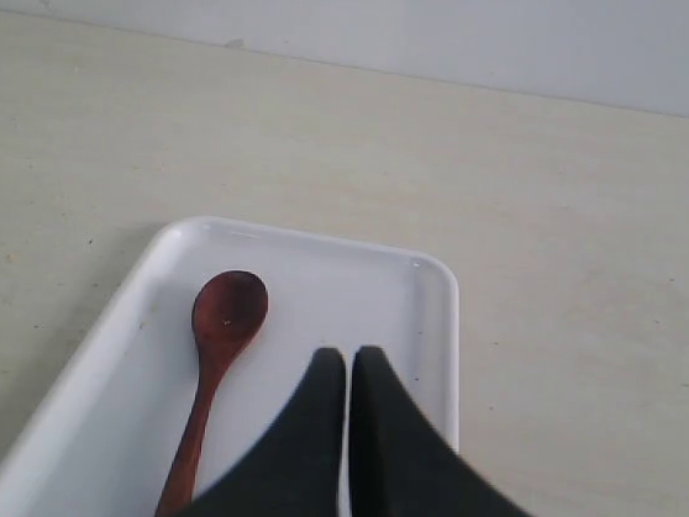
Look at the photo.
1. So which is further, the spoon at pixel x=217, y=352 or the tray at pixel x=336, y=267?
The tray.
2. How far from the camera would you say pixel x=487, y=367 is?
0.347 m.
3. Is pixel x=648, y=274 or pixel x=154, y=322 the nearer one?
Pixel x=154, y=322.
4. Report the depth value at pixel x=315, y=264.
0.401 m.
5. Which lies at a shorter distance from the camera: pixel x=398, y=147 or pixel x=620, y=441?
Pixel x=620, y=441.
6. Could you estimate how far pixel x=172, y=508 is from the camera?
0.268 m.
